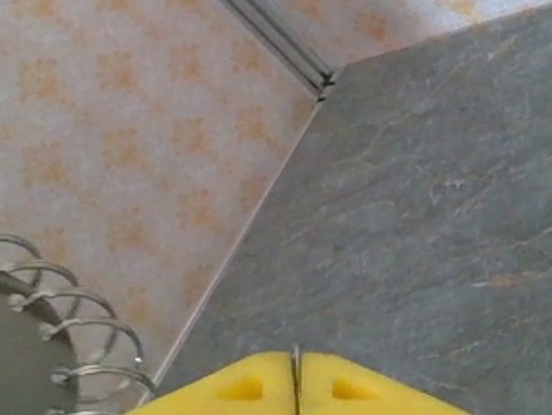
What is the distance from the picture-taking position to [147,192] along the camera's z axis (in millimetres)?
878

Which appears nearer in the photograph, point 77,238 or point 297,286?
point 297,286

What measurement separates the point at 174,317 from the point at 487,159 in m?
0.454

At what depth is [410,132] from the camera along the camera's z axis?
0.727 meters

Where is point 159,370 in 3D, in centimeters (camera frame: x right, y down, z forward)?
(-12.9, 17.9, 82.8)

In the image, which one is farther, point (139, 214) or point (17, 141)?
point (139, 214)

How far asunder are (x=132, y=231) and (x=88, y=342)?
0.134 meters

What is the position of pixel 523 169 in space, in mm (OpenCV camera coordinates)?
(200, -31, 571)

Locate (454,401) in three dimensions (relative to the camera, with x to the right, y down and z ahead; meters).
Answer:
(0.119, 0.128, 0.489)

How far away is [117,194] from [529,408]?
1.819 ft

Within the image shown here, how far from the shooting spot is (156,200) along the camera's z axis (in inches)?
34.88

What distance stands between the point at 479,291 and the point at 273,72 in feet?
1.762

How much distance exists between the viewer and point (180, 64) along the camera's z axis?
902 mm

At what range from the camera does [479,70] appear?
0.702 meters

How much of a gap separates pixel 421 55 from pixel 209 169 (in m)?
0.306

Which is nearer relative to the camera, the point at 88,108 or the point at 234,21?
the point at 88,108

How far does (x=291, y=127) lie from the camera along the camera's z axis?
0.997 m

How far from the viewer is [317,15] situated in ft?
2.985

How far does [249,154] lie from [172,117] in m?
0.120

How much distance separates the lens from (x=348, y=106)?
0.861 metres

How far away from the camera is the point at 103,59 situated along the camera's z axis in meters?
0.847

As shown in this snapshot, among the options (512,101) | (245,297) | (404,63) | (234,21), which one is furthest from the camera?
(234,21)

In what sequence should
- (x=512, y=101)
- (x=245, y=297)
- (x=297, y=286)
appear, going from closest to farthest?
(x=512, y=101)
(x=297, y=286)
(x=245, y=297)
